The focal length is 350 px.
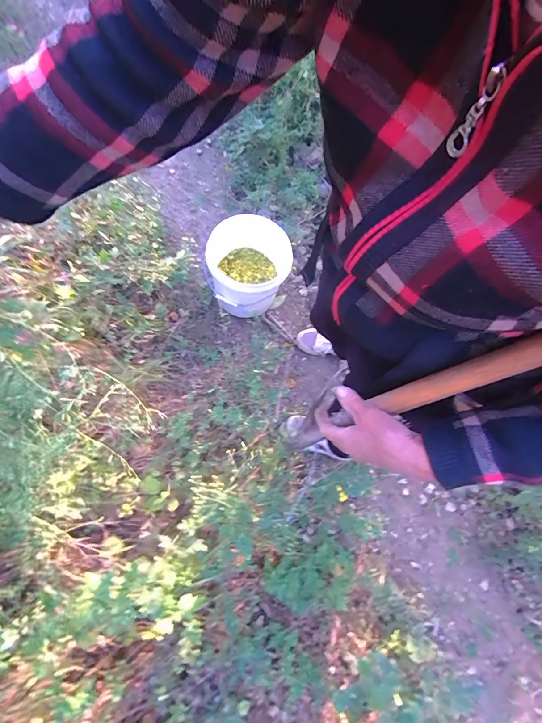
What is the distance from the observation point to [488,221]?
0.661 ft

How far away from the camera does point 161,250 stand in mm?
1303

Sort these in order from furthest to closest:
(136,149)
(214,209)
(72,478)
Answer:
(214,209) → (72,478) → (136,149)

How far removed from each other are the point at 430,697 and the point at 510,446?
70.9cm

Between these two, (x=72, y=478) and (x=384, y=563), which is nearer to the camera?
(x=72, y=478)

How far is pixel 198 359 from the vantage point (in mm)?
1200

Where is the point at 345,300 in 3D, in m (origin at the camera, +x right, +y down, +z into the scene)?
(0.081, -0.067, 0.380)

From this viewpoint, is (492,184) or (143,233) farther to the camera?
(143,233)

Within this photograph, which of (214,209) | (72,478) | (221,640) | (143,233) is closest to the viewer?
(72,478)

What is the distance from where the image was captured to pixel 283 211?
4.409 ft

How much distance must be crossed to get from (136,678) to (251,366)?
0.794 meters

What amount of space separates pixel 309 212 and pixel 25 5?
65.32 inches

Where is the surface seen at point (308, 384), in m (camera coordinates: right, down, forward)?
(0.141, 0.086, 1.299)

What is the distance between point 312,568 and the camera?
2.790 ft

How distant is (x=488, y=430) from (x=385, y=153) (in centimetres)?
24.4

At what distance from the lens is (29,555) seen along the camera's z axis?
0.581 metres

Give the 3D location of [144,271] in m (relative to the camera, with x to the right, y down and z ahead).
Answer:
(-0.374, -0.268, 1.019)

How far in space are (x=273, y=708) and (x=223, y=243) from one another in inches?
50.77

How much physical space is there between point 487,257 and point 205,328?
1.138 metres

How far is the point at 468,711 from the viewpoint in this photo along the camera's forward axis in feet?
3.231

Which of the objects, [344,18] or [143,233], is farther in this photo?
[143,233]

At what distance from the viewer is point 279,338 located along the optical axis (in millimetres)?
1303

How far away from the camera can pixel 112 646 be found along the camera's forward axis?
627 millimetres
